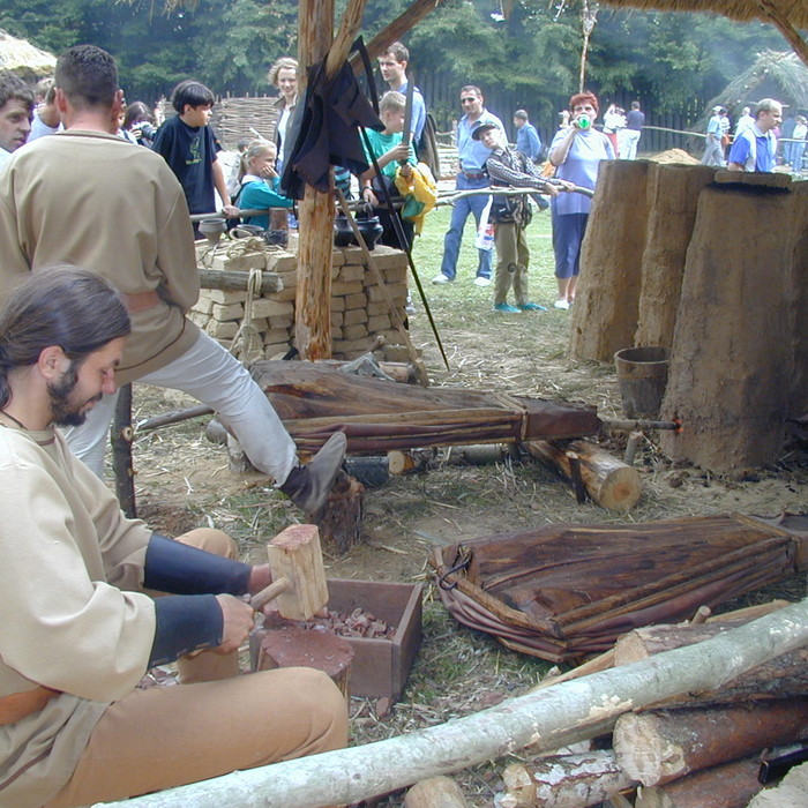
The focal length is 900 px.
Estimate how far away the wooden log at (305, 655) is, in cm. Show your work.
Edges: (260, 643), (350, 672)
Actual size: about 25.0 cm
Apparent size = sqrt((350 - 260)^2 + (672 - 643)^2) = 95 px
Distance = focal length * actual size / apparent size = 900 * 25.0 / 95 = 236.8 cm
